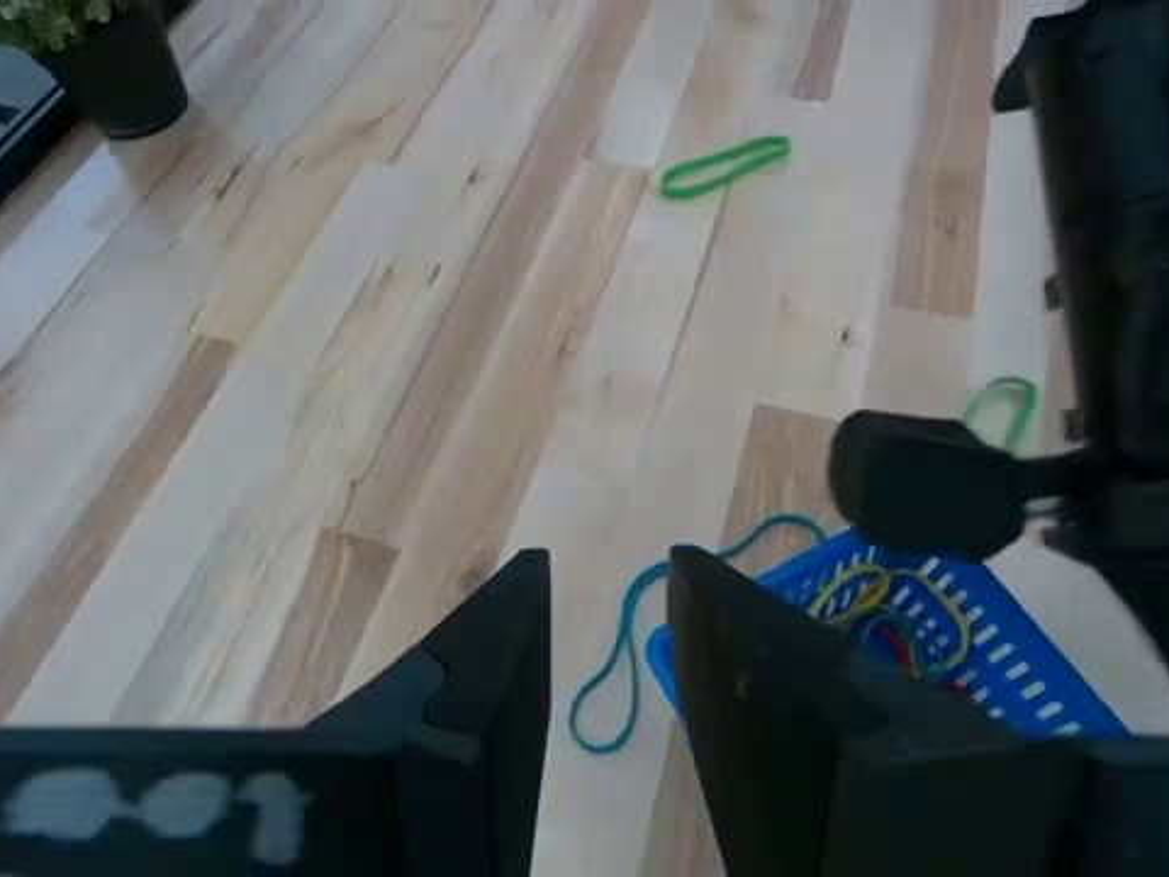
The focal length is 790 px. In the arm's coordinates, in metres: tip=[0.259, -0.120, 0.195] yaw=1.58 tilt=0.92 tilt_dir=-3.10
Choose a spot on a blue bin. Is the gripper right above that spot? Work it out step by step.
Blue bin: pixel (1016, 673)
Going straight down, the gripper lands at: (603, 812)
Error right in the image ≈ 0.135 m
Error up in the image ≈ 0.033 m
Image right, in the arm's axes = (cos(yaw), sin(yaw)) = (cos(1.58), sin(1.58)) = (-0.009, 1.000)
Image up, in the arm's axes = (-sin(yaw), cos(yaw)) = (-1.000, -0.009)
Move = error right × image right + error up × image up = 0.135 × (-0.009, 1.000) + 0.033 × (-1.000, -0.009) = (-0.034, 0.135) m
Goal = tip + move = (0.259, -0.120) + (-0.034, 0.135) = (0.225, 0.015) m
Length of the move = √((-0.034)² + 0.135²) = 0.139 m
Lined up (within 0.02 m)? 0.139 ≥ 0.02, so no
